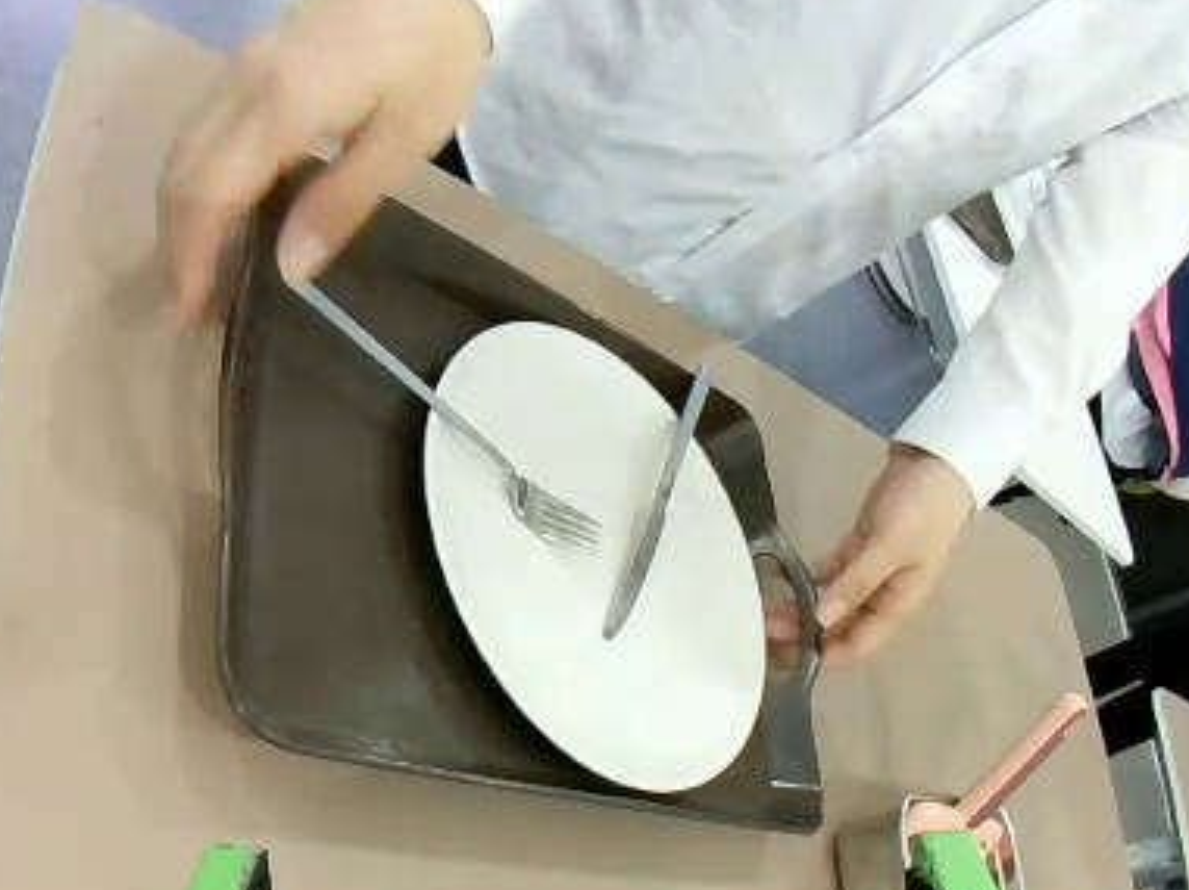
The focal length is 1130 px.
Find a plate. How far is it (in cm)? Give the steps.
Pixel: (650, 707)
Opposite edges: (484, 336), (706, 780)
Span in pixels = sqrt((706 - 484)^2 + (780 - 336)^2) = 496 px
Physical span: about 25.1 cm
Depth = focal length * physical span / span in pixels = 1130 * 25.1 / 496 = 57.2 cm
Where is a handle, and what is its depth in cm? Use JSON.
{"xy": [769, 544], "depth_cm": 69.6}
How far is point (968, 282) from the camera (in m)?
1.482
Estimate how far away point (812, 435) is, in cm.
86.1
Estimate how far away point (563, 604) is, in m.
0.552
